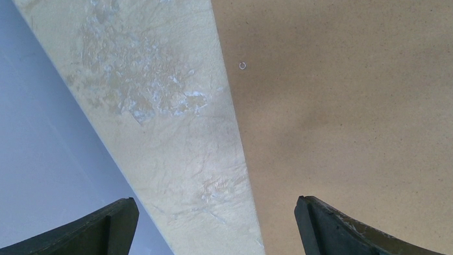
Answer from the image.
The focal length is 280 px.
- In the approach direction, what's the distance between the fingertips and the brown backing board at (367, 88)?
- Close to 6.4 cm.
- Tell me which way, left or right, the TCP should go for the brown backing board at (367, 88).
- Right, judging by the image.
